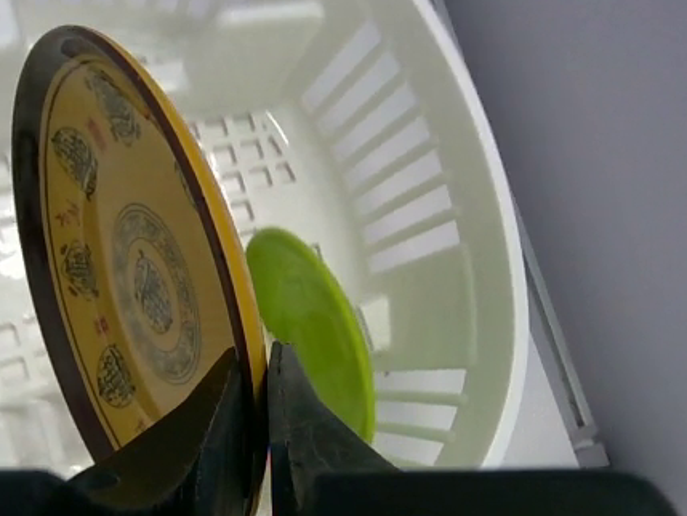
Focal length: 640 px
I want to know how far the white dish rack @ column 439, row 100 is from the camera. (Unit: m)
0.376 m

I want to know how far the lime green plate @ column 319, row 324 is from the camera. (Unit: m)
0.321 m

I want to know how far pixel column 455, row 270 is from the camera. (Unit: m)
0.382 m

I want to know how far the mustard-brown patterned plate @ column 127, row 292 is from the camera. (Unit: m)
0.201 m

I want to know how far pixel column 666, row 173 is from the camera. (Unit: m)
0.476 m

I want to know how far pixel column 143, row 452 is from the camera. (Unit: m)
0.083 m

